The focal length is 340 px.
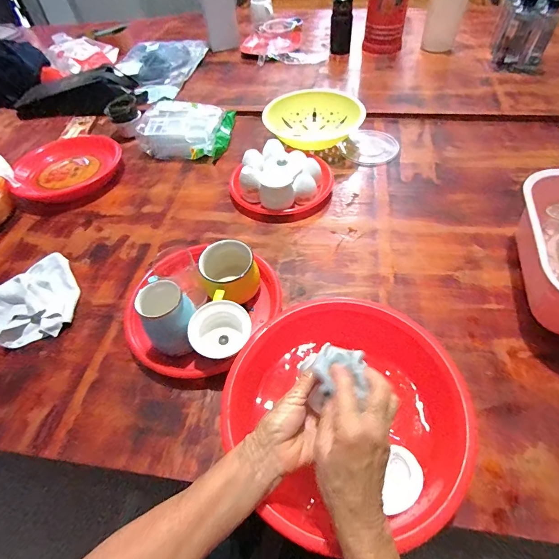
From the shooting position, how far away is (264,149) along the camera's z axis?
0.78 meters

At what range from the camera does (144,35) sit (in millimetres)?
1354

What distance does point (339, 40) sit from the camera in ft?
3.67

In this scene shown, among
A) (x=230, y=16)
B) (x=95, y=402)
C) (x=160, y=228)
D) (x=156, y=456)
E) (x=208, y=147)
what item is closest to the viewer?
(x=156, y=456)

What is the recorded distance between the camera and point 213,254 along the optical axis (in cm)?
57.5

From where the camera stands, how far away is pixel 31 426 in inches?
19.28

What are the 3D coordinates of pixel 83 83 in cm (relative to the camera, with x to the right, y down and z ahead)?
(-58.4, -58.4, 101.1)

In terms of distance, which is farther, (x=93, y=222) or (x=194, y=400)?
(x=93, y=222)

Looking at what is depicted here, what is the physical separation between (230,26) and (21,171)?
877mm

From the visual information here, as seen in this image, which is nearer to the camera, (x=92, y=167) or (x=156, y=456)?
(x=156, y=456)

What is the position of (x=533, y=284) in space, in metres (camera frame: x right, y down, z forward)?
(0.403, 0.008, 0.530)

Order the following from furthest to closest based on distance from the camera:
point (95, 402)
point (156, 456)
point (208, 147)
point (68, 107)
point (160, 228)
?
point (68, 107) → point (208, 147) → point (160, 228) → point (95, 402) → point (156, 456)

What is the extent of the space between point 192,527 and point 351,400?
177 mm

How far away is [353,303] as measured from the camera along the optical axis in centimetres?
46.1

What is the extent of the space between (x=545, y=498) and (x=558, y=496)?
17 mm

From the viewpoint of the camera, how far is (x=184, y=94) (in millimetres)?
1079

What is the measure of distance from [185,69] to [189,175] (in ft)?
1.76

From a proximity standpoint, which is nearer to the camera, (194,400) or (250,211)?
(194,400)

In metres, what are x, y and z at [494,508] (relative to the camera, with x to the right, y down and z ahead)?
(0.251, 0.267, 0.391)

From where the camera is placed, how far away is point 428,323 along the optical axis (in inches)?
21.06

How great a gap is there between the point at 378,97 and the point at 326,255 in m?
0.60

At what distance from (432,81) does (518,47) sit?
23.4 centimetres

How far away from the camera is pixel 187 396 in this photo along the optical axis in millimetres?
502
